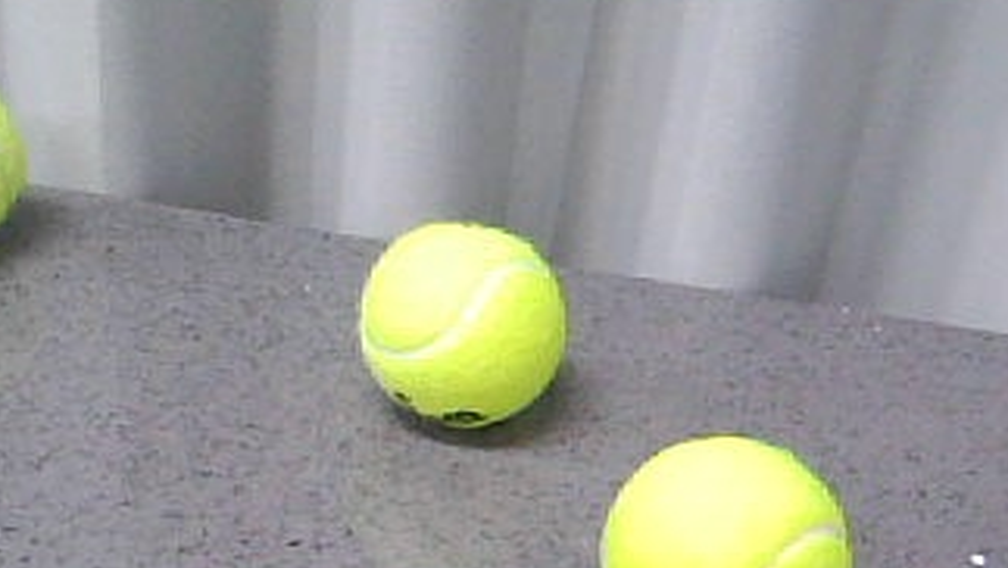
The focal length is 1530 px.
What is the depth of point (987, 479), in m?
0.54
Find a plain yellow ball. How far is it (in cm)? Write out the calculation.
Location: (725, 550)
Endpoints: (600, 561), (850, 561)
Apparent span = 850 − 600 = 250 px
Physical span ≈ 6.5 cm
Depth = focal length × physical span / apparent span = 1530 × 6.5 / 250 = 39.8 cm
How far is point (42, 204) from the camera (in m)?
0.61
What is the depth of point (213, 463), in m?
0.47
